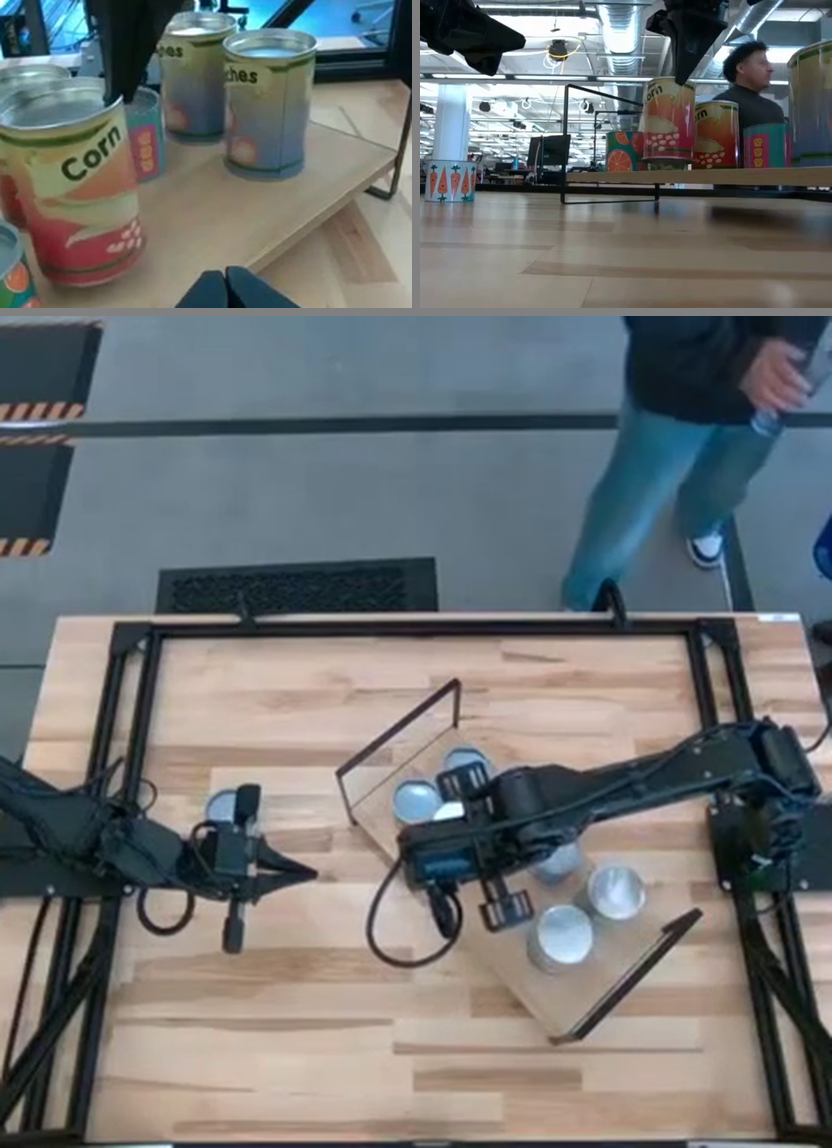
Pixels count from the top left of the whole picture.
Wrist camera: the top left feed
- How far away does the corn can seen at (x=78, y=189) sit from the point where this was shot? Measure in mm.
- Around 263 mm.
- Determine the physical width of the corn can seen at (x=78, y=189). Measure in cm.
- Roughly 6.8 cm.
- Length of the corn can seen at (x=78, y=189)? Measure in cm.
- Probably 12.1 cm.
